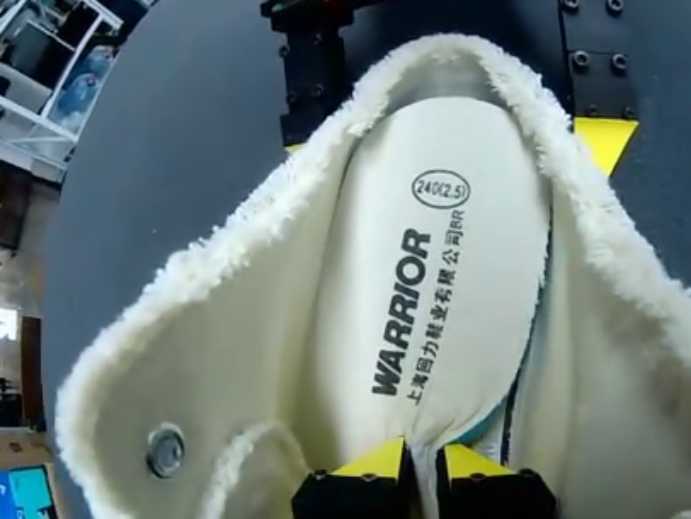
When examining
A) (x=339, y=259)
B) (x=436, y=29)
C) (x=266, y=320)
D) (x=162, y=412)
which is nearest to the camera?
(x=162, y=412)

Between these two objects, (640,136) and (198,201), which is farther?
(198,201)

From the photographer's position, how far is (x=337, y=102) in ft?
0.40

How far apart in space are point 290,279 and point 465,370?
54 mm

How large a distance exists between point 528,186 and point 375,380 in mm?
71

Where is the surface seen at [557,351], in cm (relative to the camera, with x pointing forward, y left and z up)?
(7.0, -4.8, -2.0)

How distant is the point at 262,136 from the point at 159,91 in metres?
0.18

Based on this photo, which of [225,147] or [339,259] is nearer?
[339,259]

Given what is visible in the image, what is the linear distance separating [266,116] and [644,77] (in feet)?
0.61

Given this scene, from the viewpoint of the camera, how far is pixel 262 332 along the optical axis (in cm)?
8.3

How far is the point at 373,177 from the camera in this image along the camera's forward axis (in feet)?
0.34

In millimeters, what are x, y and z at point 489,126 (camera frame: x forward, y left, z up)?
(96, -40, 41)

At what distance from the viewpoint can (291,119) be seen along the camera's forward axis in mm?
126

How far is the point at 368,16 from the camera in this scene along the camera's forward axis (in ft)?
0.57

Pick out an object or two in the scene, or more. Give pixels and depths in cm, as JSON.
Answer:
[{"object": "insole", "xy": [422, 268], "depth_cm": 9.8}]

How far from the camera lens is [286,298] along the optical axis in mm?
94

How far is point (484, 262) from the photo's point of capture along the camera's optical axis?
0.09 m

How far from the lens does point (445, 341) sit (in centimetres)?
9.4
